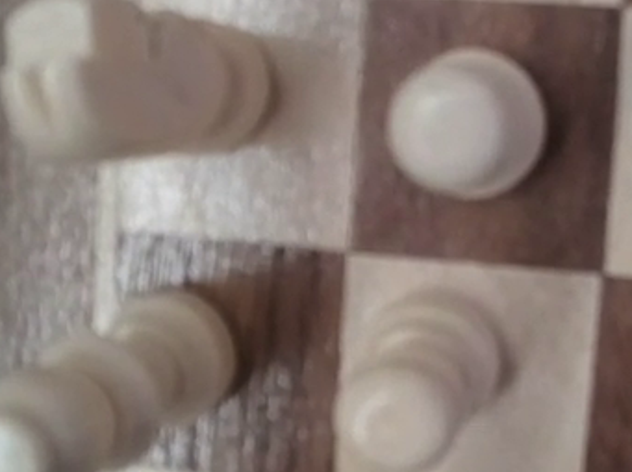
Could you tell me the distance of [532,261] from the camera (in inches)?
4.19

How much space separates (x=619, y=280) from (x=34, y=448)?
0.213ft

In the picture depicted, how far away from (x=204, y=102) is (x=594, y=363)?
0.173 feet

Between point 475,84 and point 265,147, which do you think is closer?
point 475,84

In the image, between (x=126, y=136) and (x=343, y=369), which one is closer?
(x=126, y=136)

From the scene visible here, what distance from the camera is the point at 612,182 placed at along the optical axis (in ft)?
0.34

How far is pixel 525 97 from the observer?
9.5 cm

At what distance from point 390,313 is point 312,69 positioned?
0.098 feet

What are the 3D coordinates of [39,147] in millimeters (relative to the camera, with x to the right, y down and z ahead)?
(-24, -7, 80)

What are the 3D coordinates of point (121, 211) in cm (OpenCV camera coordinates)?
(-2.5, -0.3, 11.9)

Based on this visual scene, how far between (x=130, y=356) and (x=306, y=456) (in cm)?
3.1

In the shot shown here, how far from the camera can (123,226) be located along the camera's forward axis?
11.9 cm

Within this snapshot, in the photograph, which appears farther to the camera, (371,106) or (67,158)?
(371,106)

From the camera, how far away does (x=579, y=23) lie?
0.333 ft

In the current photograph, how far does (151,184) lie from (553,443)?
58 mm

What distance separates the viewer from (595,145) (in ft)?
0.34

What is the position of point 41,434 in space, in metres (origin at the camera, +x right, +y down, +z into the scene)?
(-0.024, 0.017, 0.080)

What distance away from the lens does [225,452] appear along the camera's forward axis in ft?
0.39

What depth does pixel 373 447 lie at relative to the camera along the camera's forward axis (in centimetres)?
8.4

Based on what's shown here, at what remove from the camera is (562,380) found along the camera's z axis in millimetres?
107
